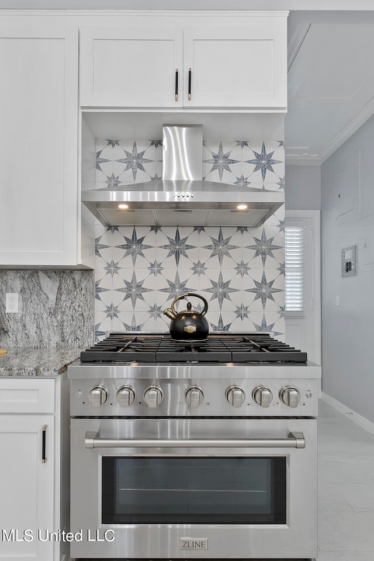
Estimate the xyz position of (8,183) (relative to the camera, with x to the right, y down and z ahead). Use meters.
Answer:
(-0.83, -0.45, 1.95)

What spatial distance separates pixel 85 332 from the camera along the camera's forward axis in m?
2.30

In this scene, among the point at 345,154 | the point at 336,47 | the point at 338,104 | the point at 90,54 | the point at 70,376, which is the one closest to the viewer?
the point at 70,376

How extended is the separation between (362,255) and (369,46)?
168 centimetres

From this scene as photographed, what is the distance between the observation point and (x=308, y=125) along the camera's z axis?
3900 millimetres

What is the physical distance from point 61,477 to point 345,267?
3313 mm

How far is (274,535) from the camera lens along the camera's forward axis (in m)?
1.52

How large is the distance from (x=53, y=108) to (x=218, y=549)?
1.98 metres

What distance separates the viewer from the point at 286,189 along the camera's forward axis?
4891mm

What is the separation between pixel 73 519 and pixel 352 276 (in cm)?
320

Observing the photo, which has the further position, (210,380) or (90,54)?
(90,54)

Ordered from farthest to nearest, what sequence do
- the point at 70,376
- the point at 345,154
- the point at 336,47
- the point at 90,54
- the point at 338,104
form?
the point at 345,154, the point at 338,104, the point at 336,47, the point at 90,54, the point at 70,376

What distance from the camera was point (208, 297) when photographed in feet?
7.66

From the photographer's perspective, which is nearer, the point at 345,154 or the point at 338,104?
the point at 338,104

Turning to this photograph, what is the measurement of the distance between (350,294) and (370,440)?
4.27 feet

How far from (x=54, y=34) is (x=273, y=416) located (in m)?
1.95

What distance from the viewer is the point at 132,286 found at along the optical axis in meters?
2.33

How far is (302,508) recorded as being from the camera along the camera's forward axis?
152cm

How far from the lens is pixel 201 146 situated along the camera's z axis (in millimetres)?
2178

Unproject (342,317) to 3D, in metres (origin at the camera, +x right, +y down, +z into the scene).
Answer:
(1.55, 0.36, 4.19)

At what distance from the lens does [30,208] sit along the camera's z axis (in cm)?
196

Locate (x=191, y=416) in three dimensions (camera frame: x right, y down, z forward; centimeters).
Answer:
(2, 50, 154)

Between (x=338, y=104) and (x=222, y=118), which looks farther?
(x=338, y=104)
